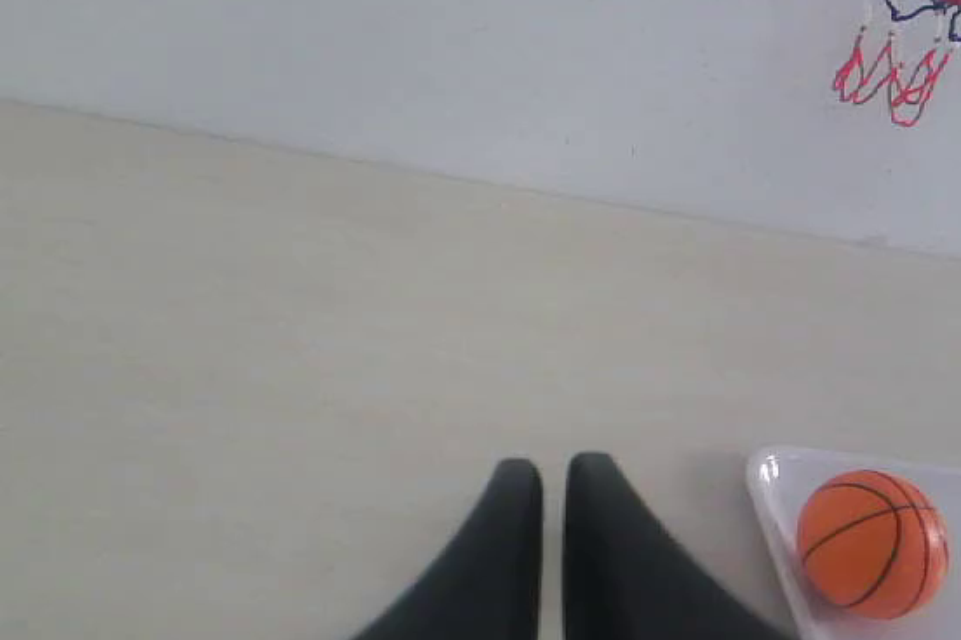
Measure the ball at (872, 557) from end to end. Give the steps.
Real size ≈ 5.9 cm
Edges: (872, 472), (872, 618)
Size in pixels = 618 − 472 = 146 px
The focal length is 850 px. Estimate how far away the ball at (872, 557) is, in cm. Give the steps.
Distance from the camera = focal length × real size / size in pixels = 850 × 5.9 / 146 = 34.3 cm
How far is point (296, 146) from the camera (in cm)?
67.9
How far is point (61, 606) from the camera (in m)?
0.304
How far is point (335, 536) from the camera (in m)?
0.353
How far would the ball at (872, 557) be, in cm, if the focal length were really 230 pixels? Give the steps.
Distance from the camera = focal length × real size / size in pixels = 230 × 5.9 / 146 = 9.3 cm
